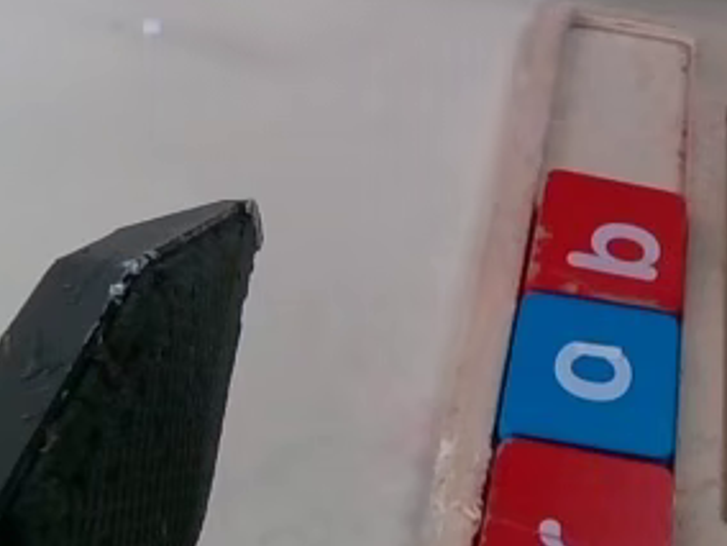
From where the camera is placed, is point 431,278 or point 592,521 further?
point 431,278

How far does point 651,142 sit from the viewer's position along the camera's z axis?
8.99 inches

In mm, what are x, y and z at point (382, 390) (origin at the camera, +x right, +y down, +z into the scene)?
(4, 22, 193)

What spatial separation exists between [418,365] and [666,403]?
0.154ft

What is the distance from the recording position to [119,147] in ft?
0.75

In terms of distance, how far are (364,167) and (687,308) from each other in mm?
76

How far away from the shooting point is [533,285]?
198mm

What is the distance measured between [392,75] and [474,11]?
0.03 meters

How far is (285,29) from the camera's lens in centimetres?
25.3

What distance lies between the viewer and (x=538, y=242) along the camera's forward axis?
20.4cm

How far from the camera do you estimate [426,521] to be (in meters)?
0.18

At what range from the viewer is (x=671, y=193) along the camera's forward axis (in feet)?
0.69

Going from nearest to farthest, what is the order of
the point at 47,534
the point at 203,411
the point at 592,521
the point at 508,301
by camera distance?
the point at 47,534
the point at 203,411
the point at 592,521
the point at 508,301

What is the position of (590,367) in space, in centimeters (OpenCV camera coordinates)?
(4.2, 1.8, 18.7)

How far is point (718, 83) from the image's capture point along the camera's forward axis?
9.36 inches

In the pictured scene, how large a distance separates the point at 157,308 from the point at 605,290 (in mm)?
132

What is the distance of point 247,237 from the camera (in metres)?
0.10

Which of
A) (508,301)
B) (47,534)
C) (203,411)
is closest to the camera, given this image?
(47,534)

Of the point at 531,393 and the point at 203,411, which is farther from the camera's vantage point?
the point at 531,393

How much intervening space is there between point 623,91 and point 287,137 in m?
0.08

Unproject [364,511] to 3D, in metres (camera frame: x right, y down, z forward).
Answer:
(0.001, 0.040, 0.180)
